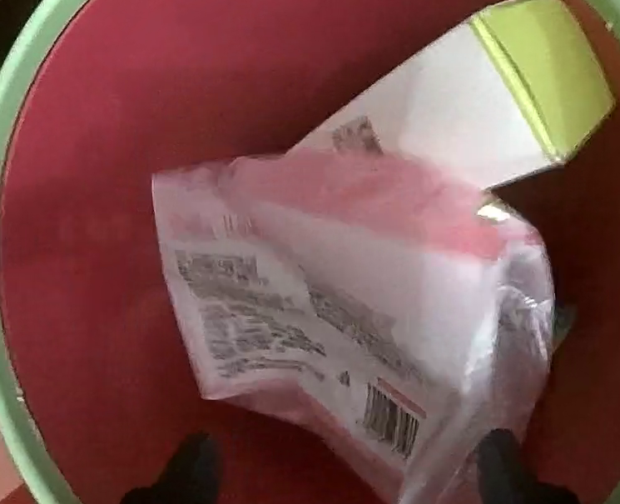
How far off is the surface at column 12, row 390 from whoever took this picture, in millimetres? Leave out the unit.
145
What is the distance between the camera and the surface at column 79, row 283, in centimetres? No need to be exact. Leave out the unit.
17
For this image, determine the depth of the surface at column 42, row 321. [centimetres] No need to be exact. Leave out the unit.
16
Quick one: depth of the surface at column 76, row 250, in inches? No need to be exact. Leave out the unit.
7
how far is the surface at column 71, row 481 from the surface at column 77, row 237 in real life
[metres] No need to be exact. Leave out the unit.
0.08
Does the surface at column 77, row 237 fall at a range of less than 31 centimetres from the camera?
yes
